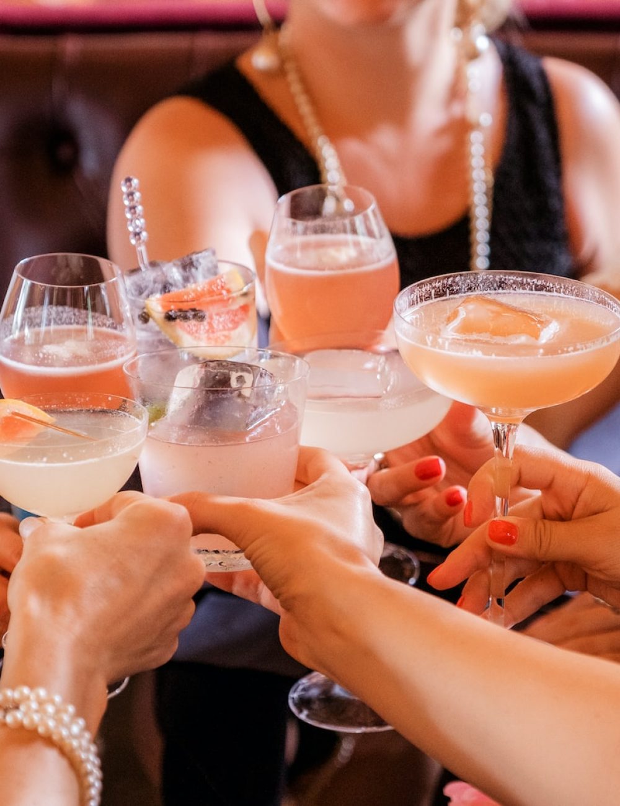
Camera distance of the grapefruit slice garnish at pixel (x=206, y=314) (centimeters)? About 70.2cm.
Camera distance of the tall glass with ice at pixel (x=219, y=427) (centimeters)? About 61.8cm.
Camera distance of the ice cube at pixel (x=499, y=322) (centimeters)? About 62.5cm.
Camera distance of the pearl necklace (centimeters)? About 116.4cm.
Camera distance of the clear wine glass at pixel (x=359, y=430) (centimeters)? About 69.8cm.
